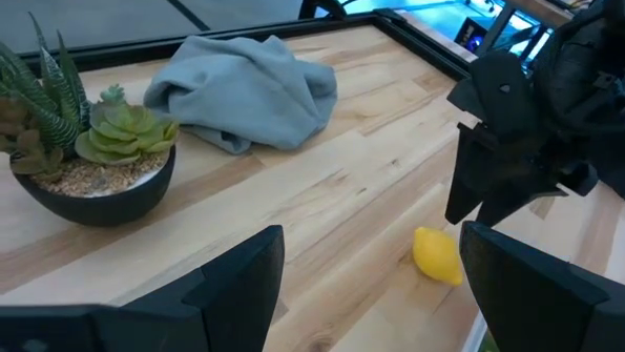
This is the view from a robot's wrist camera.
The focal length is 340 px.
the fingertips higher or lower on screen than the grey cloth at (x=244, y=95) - Lower.
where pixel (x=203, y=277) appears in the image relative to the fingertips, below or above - Below.
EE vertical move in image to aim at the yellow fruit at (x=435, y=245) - Down.
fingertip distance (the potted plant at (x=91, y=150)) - 23 cm.
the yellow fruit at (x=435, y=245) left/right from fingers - Right: 8 cm.
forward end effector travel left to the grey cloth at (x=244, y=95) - 28 cm.
